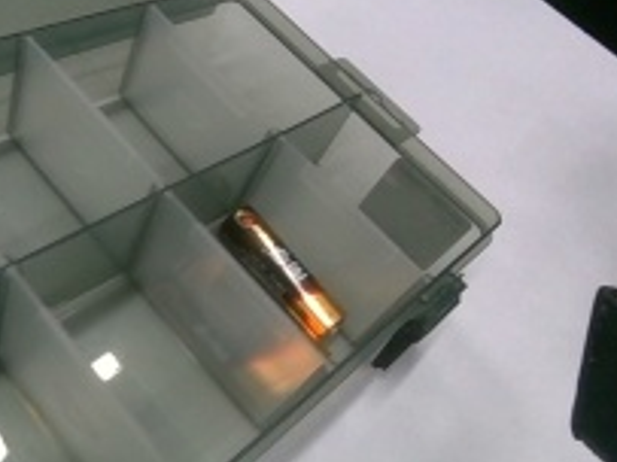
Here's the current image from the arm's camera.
[INFO] pixel of the battery: 284,275
[INFO] box (x, y): 47,268
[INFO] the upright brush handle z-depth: Upright brush handle not visible.
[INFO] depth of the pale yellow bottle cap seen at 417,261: Pale yellow bottle cap not visible.
